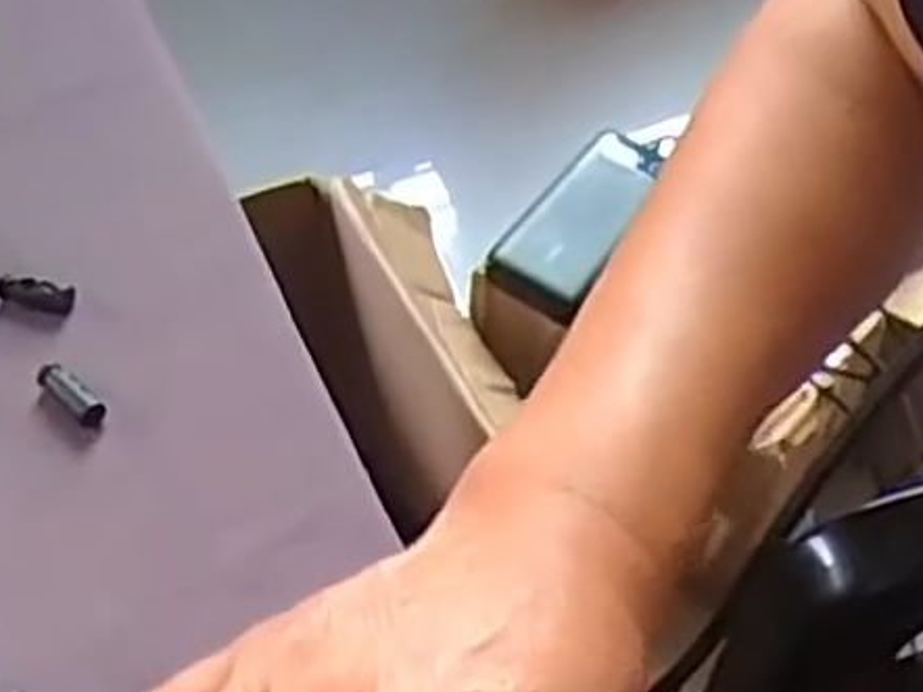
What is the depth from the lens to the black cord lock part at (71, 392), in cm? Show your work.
Edges: (41, 367), (102, 423)
Real span across the view ~ 2.5 cm
Apparent span = sqrt((102 - 41)**2 + (423 - 367)**2) = 83 px
Focal length ~ 1360 px
Distance = focal length * real span / apparent span = 1360 * 2.5 / 83 = 41.0 cm
